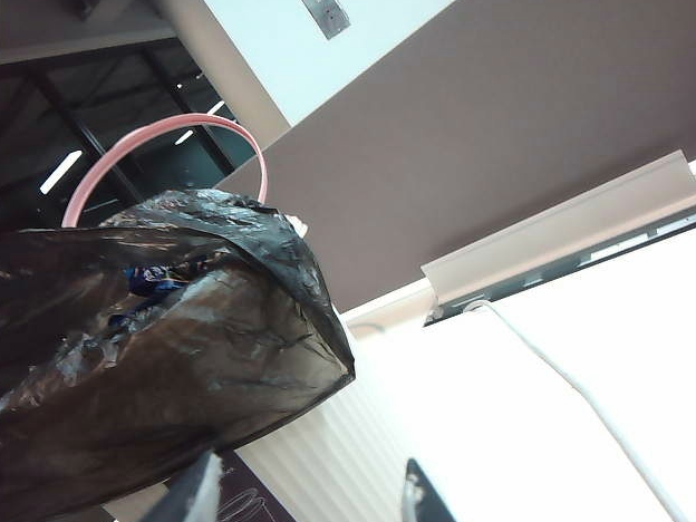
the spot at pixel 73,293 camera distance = 0.38 metres
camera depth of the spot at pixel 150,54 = 4.29 metres
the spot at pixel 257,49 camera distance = 2.12 metres
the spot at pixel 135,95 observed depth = 4.12 metres
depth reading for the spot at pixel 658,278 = 0.49 metres
